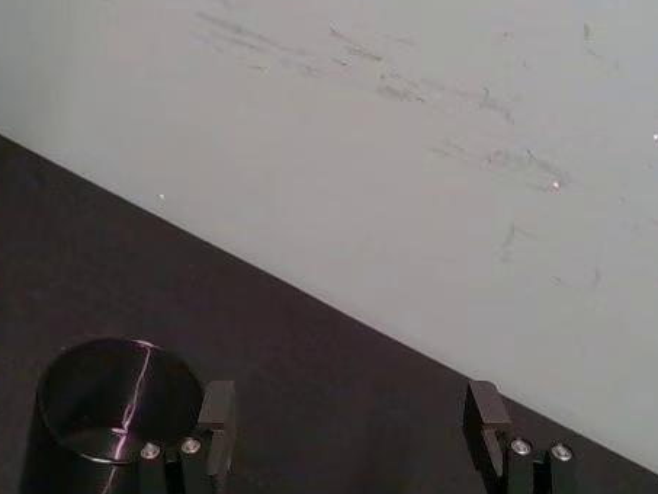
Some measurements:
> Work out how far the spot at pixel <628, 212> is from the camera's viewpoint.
35.1 cm.
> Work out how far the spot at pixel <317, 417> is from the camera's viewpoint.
33.6 cm.
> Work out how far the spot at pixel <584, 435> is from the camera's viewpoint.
41.6 cm.
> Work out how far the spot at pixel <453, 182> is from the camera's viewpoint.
37.8 cm.
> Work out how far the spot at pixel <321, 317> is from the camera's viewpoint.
42.0 cm.
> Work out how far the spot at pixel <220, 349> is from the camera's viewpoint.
35.6 cm.
